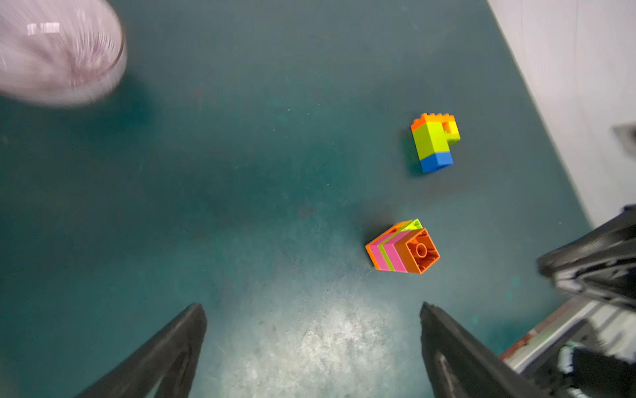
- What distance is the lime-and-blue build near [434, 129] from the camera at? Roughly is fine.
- Approximately 34 centimetres.
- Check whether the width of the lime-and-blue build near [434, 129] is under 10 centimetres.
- Yes.
